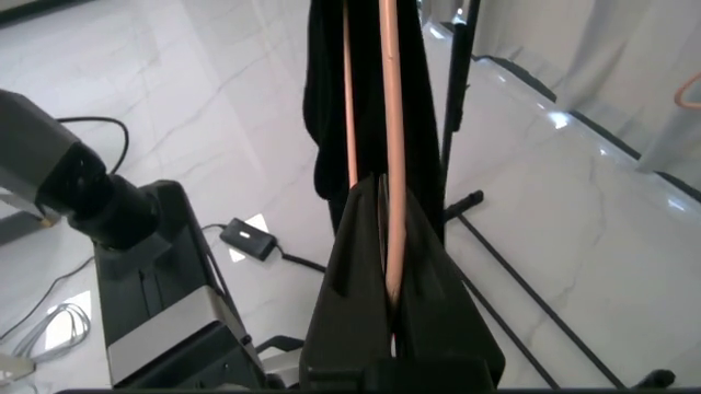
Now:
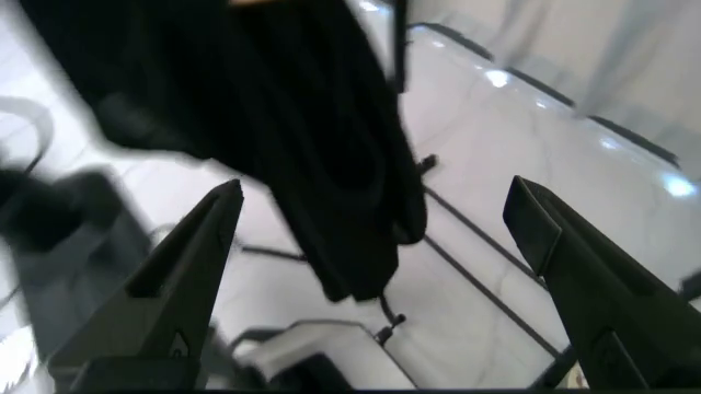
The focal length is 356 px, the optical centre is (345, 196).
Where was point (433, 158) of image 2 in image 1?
[479, 193]
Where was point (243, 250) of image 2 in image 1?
[283, 257]
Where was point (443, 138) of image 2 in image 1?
[491, 175]
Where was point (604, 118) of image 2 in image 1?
[672, 176]
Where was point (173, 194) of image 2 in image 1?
[228, 195]
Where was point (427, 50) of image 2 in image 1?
[488, 84]
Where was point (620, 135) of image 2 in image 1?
[689, 195]
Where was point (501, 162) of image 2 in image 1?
[549, 208]
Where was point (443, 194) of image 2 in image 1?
[483, 232]
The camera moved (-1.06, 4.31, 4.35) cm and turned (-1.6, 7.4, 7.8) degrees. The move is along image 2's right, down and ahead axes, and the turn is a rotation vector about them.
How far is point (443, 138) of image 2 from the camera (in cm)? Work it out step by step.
Match in image 1: (491, 175)
Lens distortion: small
With the camera's turn undone = (491, 175) rotated by (1.6, -7.4, -7.8) degrees = (436, 150)
Shift in y = 150 − 138 = 12 px
Pixels from centre = 150 − 196 = -46 px
Depth = (focal length × move down − pixels from centre × move ahead) ÷ shift = (356 × 4.31 − (-46) × 4.35) ÷ 12 = (1534.36 − (-200.1)) ÷ 12 = 1734.46 ÷ 12 = 144.5 cm
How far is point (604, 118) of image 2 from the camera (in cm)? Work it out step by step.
Match in image 1: (672, 176)
Lens distortion: too large to triangulate
Depth ≈ 134.5 cm
